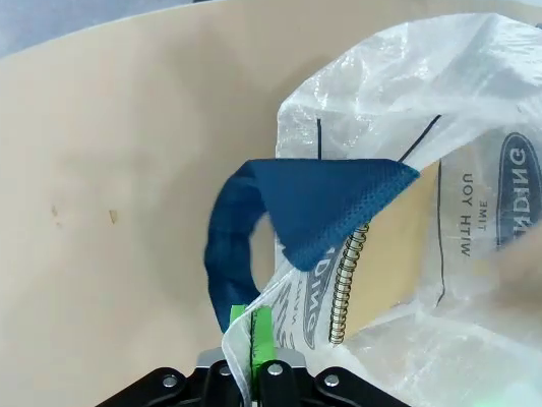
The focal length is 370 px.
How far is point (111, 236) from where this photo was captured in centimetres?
22.2

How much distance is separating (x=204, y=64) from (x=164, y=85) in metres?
0.031

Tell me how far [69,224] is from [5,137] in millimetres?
77

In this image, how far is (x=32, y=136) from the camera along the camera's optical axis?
0.676 ft

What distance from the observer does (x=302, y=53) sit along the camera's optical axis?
25.4 centimetres

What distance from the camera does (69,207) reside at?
0.704 ft

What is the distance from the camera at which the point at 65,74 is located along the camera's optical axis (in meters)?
0.210

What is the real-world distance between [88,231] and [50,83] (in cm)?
10.4

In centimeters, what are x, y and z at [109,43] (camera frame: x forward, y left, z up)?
(21.7, 10.9, 11.0)

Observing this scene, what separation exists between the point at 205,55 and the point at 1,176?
0.162 m

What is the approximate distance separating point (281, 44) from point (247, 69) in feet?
0.108

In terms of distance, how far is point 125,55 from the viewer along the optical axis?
0.221 m

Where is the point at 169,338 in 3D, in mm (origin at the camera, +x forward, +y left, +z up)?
(234, 70, -92)

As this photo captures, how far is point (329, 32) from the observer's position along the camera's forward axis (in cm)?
26.0

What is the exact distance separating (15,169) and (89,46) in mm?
96

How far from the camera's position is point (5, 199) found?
20.2 cm

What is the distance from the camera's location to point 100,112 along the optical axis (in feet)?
0.716

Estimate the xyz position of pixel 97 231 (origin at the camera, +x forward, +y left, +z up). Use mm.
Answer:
(220, 113, -17)
